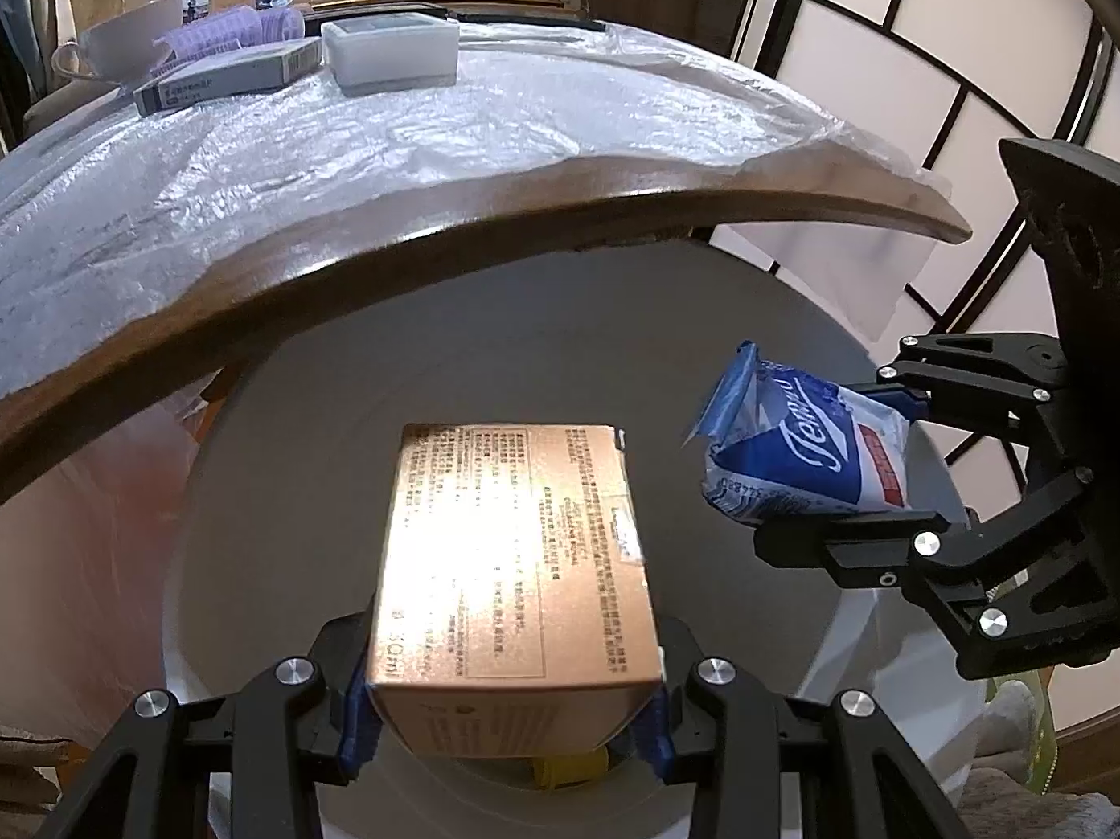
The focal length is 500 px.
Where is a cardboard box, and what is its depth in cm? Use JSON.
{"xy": [513, 628], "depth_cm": 7.0}
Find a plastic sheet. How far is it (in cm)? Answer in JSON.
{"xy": [182, 178], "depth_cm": 10.4}
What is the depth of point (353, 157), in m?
0.11
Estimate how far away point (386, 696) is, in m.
0.07
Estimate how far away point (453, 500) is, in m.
0.09
